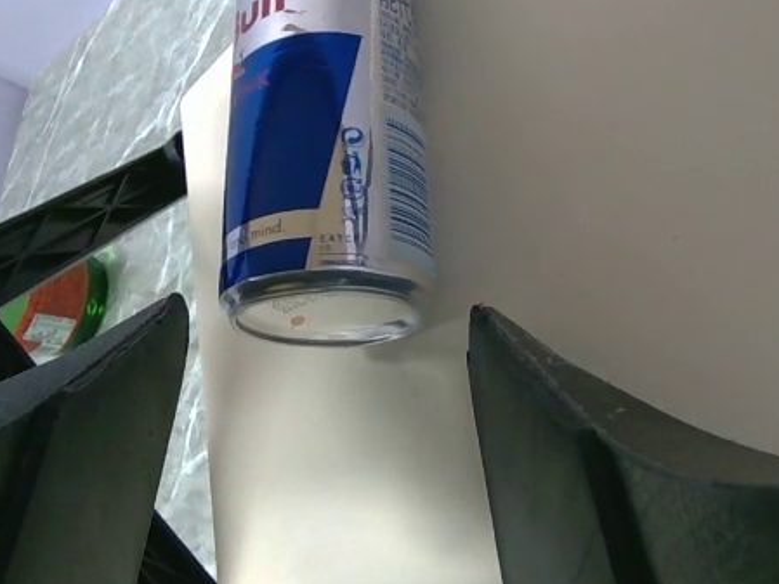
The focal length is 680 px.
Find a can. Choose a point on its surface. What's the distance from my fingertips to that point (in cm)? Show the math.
Where the fingertips would meet: pixel (326, 317), depth: about 14.9 cm
Can: pixel (327, 248), depth: about 13.5 cm
Forward = object depth - fingertip depth = 13.5 - 14.9 = -1.4 cm
Right of the fingertips: about 0.1 cm
Down from the fingertips: about -1.5 cm
Distance = sqrt(forward^2 + right^2 + down^2) = sqrt((-1.4)^2 + 0.1^2 + (-1.5)^2) = 2.1 cm
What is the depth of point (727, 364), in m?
0.121
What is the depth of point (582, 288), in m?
0.146
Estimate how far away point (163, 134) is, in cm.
39.2
